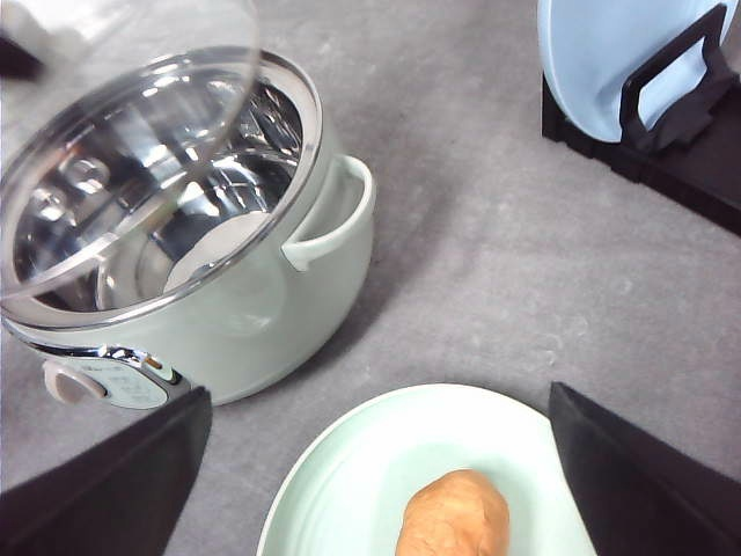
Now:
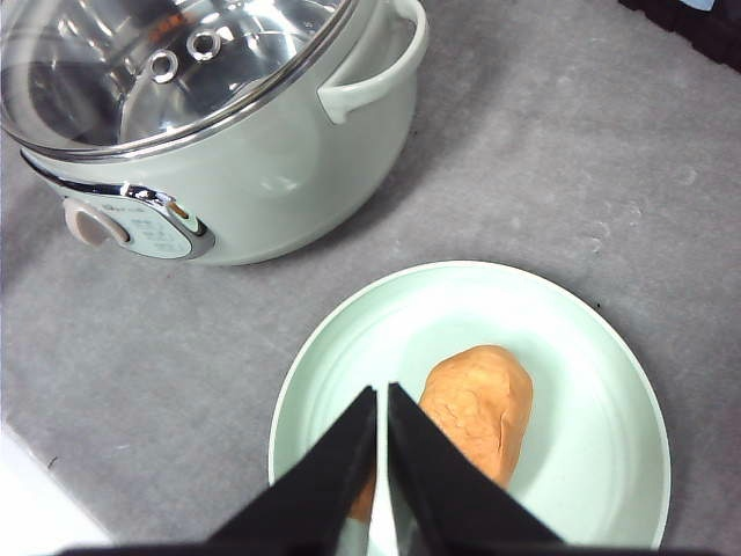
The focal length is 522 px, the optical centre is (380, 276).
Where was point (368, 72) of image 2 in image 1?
[326, 227]
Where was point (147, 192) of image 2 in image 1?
[124, 352]
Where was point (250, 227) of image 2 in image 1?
[224, 371]
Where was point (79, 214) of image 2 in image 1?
[58, 376]
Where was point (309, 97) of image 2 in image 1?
[275, 252]
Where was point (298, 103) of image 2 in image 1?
[265, 256]
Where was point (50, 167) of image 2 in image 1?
[31, 335]
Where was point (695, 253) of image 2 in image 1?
[642, 358]
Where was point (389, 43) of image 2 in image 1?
[342, 200]
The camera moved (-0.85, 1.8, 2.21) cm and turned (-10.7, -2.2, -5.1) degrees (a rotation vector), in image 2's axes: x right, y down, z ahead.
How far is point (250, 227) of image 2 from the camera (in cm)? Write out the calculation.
In image 1: (224, 371)
Lens distortion: small
Without the rotation = (224, 371) rotated by (10.7, 2.2, 5.1) degrees = (244, 259)
Shift in y = 259 - 227 = 32 px
Pixels from centre = 259 - 276 = -17 px
Depth = (focal length * move down - pixels from centre * move ahead) / shift = (522 * 1.8 - (-17) * 2.21) / 32 = (939.6 - (-37.57)) / 32 = 977.17 / 32 = 30.5 cm
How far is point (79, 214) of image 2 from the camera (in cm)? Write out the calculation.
In image 1: (58, 376)
Lens distortion: small
Without the rotation = (58, 376) rotated by (10.7, 2.2, 5.1) degrees = (86, 249)
Shift in y = 249 - 214 = 35 px
Pixels from centre = 249 - 276 = -27 px
Depth = (focal length * move down - pixels from centre * move ahead) / shift = (522 * 1.8 - (-27) * 2.21) / 35 = (939.6 - (-59.67)) / 35 = 999.27 / 35 = 28.6 cm
